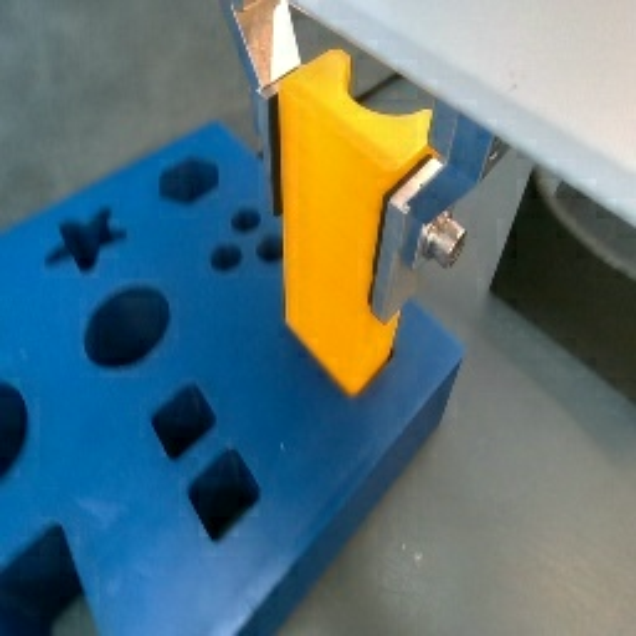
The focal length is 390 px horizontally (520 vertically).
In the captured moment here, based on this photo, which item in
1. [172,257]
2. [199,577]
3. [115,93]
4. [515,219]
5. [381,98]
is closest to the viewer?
[199,577]

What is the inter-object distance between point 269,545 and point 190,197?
209 mm

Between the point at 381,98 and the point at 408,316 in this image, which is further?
the point at 381,98

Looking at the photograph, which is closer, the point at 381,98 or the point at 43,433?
the point at 43,433

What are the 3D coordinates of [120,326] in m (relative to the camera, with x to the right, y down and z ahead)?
(-0.108, 0.003, 0.220)

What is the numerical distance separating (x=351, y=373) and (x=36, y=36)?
0.288 m

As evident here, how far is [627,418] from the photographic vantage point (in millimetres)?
226

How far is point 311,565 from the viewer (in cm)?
15.9

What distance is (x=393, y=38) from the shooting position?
77 millimetres

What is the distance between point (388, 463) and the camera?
0.572 ft

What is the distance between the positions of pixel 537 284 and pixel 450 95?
8.39 inches

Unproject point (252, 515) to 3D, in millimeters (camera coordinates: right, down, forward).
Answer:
(-23, 56, 150)

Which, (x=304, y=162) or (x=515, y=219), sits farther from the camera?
(x=515, y=219)

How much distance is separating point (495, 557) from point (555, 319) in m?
0.127

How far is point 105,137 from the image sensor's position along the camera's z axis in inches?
11.52

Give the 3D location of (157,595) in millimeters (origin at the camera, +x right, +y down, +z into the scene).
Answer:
(-54, 73, 136)

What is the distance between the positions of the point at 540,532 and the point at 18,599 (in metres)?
0.235

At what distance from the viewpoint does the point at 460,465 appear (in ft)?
0.698

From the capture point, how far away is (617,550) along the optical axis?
0.623 ft

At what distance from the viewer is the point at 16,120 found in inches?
10.43

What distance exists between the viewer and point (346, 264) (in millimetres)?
134

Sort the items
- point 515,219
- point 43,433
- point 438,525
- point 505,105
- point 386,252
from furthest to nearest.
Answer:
point 515,219 > point 438,525 > point 43,433 > point 386,252 > point 505,105
